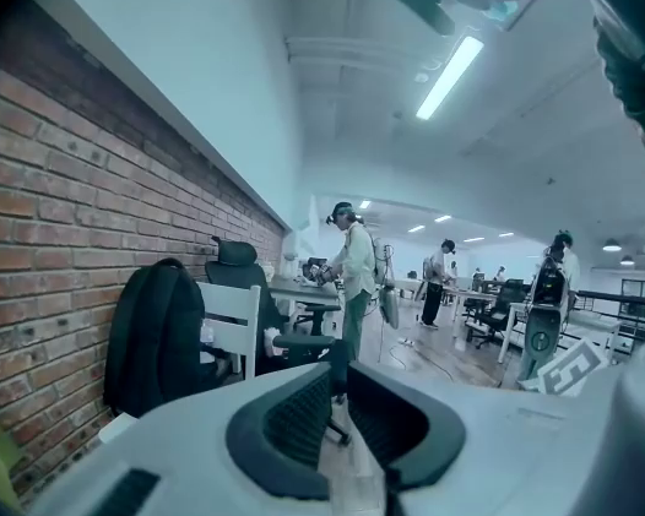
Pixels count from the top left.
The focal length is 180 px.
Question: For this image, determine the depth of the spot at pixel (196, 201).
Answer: 84.0 cm

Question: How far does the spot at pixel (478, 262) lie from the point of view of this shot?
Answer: 415.4 cm

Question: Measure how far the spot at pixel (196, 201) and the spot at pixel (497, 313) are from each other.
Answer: 350.8 cm

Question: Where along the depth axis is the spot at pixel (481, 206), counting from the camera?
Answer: 279.1 cm

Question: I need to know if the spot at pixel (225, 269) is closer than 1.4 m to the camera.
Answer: Yes

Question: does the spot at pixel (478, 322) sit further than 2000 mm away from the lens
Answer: Yes

